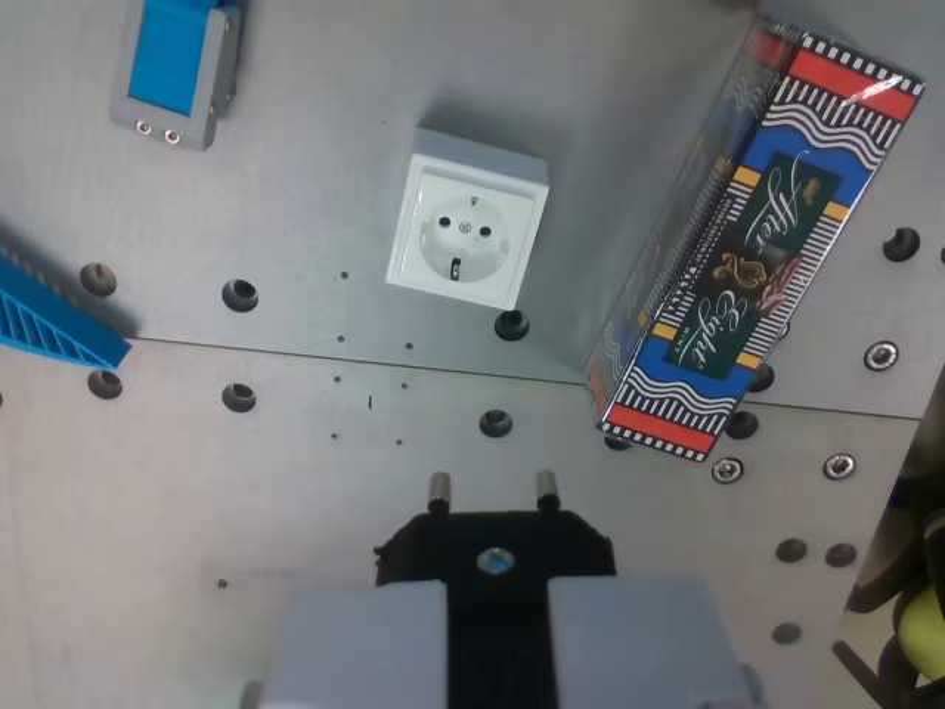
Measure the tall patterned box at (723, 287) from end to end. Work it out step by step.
Real size ≈ 18.8 cm
Edge pixels: (645, 444), (844, 46)
Size in pixels = sqrt((844 - 645)^2 + (444 - 46)^2) = 445 px
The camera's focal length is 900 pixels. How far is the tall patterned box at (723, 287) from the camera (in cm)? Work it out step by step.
Distance from the camera = focal length * real size / size in pixels = 900 * 18.8 / 445 = 38.0 cm
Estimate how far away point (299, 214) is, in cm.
43.6
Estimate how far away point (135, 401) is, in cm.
48.2
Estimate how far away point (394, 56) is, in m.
0.403
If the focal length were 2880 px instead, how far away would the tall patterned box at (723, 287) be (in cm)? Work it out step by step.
Distance from the camera = focal length * real size / size in pixels = 2880 * 18.8 / 445 = 121.7 cm
